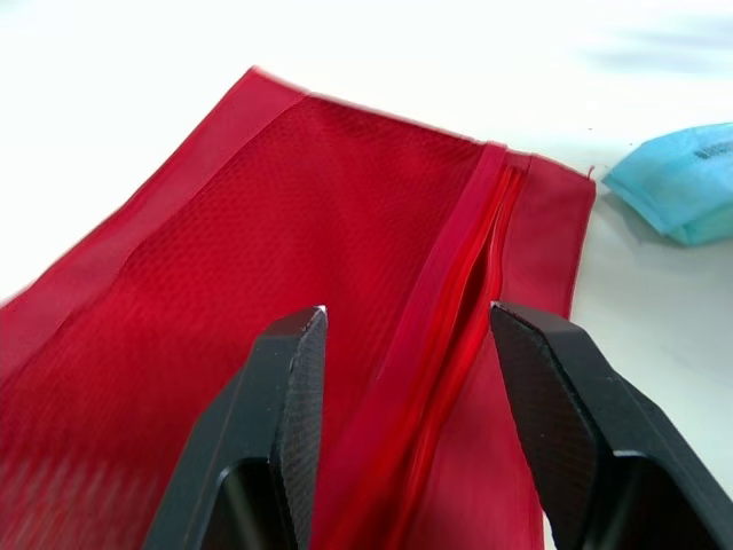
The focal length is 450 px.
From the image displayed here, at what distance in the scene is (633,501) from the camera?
5.8 centimetres

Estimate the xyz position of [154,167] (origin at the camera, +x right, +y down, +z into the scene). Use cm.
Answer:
(-9.3, -4.7, 19.3)

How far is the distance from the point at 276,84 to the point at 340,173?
0.075 m

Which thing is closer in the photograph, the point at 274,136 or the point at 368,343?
the point at 368,343

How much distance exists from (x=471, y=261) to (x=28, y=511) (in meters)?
0.135

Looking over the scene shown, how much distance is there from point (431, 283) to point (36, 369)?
11.3cm

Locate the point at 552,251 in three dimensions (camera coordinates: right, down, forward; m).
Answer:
(0.070, -0.010, 0.170)

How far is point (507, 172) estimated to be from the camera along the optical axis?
0.188 meters

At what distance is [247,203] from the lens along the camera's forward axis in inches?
6.64

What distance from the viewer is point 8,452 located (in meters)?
0.105

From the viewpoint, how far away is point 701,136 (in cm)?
18.5

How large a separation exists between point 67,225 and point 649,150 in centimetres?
23.6

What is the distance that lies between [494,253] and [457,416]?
6.9 centimetres

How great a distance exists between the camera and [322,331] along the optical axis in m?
0.093

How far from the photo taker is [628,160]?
0.188 m

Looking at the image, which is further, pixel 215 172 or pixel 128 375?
pixel 215 172

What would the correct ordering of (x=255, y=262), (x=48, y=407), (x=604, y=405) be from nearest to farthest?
(x=604, y=405) → (x=48, y=407) → (x=255, y=262)

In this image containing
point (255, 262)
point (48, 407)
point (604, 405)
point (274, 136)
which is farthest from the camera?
point (274, 136)

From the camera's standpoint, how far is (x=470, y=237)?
165 millimetres

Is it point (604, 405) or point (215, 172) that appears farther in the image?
point (215, 172)

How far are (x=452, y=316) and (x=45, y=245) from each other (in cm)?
14.9

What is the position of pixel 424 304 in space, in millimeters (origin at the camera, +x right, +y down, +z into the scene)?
(17, 8, 134)

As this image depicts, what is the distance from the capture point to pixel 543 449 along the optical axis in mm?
71
